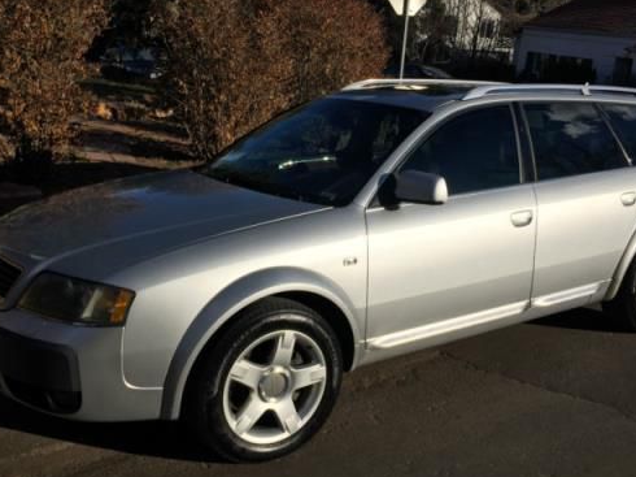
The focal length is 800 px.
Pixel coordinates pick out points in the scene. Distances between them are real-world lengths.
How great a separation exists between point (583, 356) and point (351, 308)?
6.54ft

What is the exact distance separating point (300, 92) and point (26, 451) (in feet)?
30.9

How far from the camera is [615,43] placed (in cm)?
3781

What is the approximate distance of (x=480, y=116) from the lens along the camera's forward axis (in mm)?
4488

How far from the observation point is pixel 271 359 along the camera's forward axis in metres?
3.61

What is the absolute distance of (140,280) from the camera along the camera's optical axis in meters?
3.26

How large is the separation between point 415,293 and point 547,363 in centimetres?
135

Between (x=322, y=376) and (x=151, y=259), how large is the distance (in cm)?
99

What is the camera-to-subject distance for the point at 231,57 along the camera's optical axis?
971 cm

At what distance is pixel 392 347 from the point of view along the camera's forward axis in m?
4.08

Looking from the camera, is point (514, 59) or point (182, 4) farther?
point (514, 59)

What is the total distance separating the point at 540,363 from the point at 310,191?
6.26 feet

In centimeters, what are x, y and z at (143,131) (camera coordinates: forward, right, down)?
(1286, -279, -170)

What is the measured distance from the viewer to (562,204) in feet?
15.1

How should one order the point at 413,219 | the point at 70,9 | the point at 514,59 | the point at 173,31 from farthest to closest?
1. the point at 514,59
2. the point at 173,31
3. the point at 70,9
4. the point at 413,219

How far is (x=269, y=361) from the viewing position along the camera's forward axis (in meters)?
3.62

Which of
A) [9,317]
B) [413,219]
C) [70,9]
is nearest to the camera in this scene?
[9,317]

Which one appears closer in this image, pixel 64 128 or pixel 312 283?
pixel 312 283

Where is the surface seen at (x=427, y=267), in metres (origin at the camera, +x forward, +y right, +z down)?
(4.05, 0.56, 0.15)

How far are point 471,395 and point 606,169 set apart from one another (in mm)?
1751

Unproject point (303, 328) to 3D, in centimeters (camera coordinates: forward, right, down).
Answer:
(364, -7, 41)

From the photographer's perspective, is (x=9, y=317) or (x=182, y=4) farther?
(x=182, y=4)

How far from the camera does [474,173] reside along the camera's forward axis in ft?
14.3
